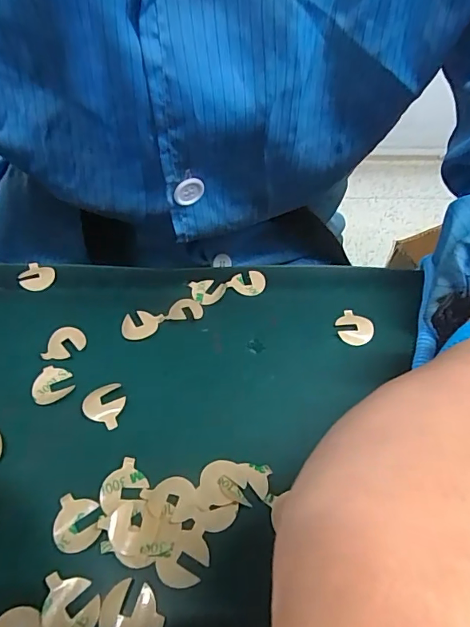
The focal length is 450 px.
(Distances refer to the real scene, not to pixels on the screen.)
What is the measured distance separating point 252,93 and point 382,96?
8.9cm

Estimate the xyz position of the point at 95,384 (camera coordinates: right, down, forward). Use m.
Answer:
(-0.060, 0.031, 0.193)

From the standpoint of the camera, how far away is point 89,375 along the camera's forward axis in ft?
0.64

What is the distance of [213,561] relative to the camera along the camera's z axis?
151mm

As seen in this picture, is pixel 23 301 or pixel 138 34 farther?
pixel 23 301

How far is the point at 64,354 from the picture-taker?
0.668ft

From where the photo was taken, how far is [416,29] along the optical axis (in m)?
0.23

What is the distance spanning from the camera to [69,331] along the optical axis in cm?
21.0

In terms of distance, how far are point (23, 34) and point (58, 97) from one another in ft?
0.11

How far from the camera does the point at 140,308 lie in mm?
221

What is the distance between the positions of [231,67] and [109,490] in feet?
0.65

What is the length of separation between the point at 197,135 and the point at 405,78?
0.407ft

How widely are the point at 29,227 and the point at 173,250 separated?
11.6 cm

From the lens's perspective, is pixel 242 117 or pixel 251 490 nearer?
pixel 251 490

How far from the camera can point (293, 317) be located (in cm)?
22.1

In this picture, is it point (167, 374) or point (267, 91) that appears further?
point (267, 91)

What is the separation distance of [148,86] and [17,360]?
0.14 metres

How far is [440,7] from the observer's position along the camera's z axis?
8.87 inches

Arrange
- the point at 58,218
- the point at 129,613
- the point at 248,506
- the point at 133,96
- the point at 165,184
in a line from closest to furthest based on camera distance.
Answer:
the point at 129,613
the point at 248,506
the point at 133,96
the point at 165,184
the point at 58,218

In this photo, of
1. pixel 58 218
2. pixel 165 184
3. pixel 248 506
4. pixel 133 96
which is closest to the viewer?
pixel 248 506

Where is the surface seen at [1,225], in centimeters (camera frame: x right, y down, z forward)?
(-19.2, -7.2, 36.8)

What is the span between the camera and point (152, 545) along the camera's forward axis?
152mm

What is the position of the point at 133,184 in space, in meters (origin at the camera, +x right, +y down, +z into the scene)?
(-0.064, -0.080, 0.279)
